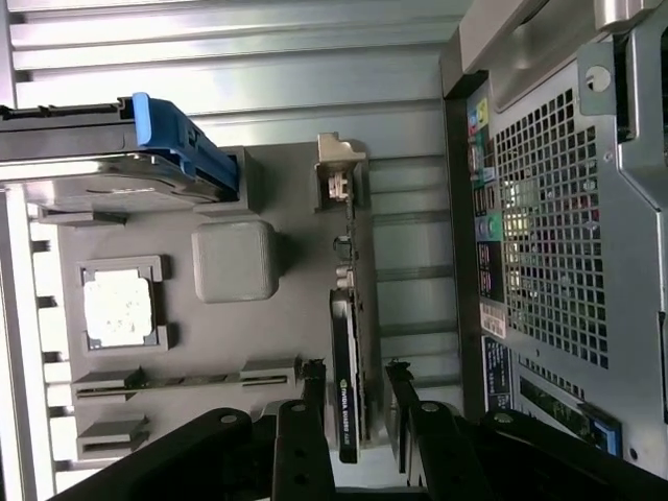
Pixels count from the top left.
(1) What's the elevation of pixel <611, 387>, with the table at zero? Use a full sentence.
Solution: Pixel <611, 387> is 5.6 inches above the table.
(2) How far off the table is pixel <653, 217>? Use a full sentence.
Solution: Pixel <653, 217> is 6.5 inches above the table.
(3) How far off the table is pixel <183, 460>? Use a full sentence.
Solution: Pixel <183, 460> is 8.3 inches above the table.
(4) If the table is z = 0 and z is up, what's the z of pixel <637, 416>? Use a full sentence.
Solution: Measured up from the table, pixel <637, 416> is at 6.0 inches.
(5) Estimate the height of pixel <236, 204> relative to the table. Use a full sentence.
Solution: Measured up from the table, pixel <236, 204> is at 1.8 inches.
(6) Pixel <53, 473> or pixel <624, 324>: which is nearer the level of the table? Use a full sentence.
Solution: Of pixel <53, 473> and pixel <624, 324>, pixel <53, 473> is lower.
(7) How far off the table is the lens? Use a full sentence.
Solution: The lens's height over the table is 11.5 inches.
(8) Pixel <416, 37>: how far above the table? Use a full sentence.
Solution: Measured up from the table, pixel <416, 37> is at 0.0 inches.
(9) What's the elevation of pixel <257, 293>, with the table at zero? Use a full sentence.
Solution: Measured up from the table, pixel <257, 293> is at 5.7 inches.
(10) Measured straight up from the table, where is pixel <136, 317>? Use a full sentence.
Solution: Relative to the table, the height of pixel <136, 317> is 0.9 inches.
